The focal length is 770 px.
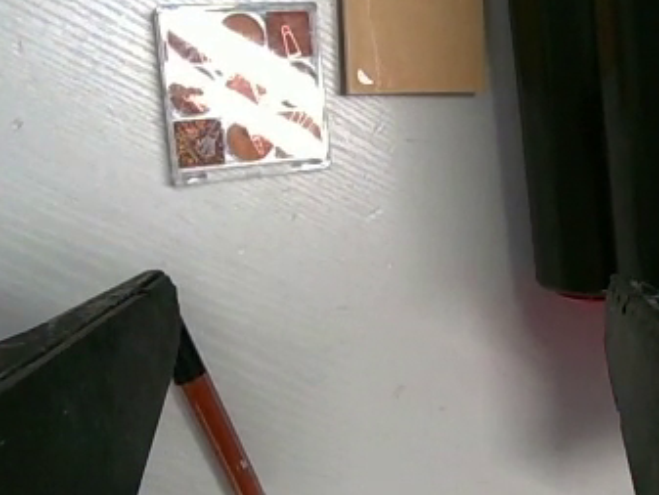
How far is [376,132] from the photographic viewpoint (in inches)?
13.50

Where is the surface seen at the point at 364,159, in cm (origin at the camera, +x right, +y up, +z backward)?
(1.6, 3.9, -34.2)

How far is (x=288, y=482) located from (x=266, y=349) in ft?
0.203

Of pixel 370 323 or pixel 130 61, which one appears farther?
pixel 370 323

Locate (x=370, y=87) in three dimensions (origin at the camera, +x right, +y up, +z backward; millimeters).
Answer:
(18, 70, -332)

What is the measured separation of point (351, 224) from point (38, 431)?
249 millimetres

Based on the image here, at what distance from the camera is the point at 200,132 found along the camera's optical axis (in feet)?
1.032

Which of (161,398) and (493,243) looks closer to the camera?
(161,398)

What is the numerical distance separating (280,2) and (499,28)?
0.352ft

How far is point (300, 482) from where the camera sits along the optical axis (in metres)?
0.352

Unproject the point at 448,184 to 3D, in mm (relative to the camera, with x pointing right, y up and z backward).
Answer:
(56, 29, -357)

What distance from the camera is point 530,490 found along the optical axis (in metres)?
0.393

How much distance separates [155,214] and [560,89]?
0.575ft

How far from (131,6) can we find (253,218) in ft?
0.317

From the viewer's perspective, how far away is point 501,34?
1.168 feet

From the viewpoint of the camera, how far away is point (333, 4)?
0.330 m

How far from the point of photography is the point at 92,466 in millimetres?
119

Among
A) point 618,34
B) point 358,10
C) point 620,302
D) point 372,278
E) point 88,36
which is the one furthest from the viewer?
point 372,278

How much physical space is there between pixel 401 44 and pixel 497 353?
157mm

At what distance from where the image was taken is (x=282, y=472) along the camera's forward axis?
1.144 ft

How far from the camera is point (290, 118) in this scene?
1.068 ft

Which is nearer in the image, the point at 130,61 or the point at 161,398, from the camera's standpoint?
the point at 161,398

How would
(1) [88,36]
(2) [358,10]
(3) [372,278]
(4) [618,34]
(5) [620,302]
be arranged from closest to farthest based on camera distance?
(5) [620,302] < (4) [618,34] < (1) [88,36] < (2) [358,10] < (3) [372,278]
